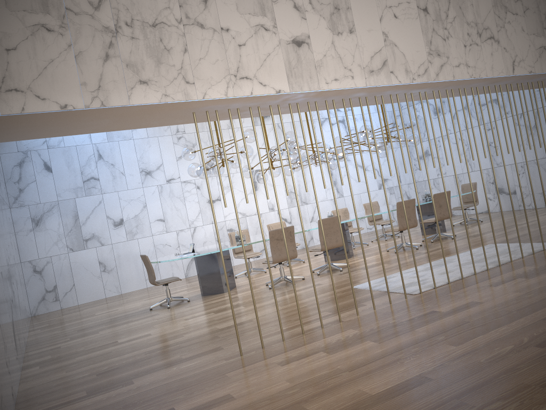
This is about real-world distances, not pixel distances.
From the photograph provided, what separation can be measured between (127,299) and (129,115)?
22.6 feet

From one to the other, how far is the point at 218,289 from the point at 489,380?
20.2 ft

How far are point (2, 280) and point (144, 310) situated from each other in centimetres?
320

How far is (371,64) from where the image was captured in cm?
537

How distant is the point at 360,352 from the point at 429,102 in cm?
1243

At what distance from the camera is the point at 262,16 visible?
15.8 ft

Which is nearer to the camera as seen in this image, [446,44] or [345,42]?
[345,42]

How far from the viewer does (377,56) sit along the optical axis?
542 centimetres

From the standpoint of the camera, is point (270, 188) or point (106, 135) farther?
point (270, 188)

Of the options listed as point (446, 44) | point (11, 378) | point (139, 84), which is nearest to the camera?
point (139, 84)

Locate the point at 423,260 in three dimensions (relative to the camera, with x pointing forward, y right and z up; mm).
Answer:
(8007, 2542, -935)

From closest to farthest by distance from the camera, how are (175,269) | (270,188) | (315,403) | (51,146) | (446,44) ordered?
(315,403) → (446,44) → (51,146) → (175,269) → (270,188)

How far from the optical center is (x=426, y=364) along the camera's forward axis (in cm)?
355

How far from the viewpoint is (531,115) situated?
474 inches

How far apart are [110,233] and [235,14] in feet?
27.0

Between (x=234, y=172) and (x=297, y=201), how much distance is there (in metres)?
8.23

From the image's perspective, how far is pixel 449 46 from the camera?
19.5 feet

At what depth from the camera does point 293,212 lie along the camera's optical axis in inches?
546

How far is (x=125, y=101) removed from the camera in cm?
413

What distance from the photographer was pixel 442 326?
14.2 feet

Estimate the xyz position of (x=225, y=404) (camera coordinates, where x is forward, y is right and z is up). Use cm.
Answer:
(353, -35, -149)

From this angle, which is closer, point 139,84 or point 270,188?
point 139,84

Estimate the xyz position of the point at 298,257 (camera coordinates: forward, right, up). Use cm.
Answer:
(1191, 65, -132)
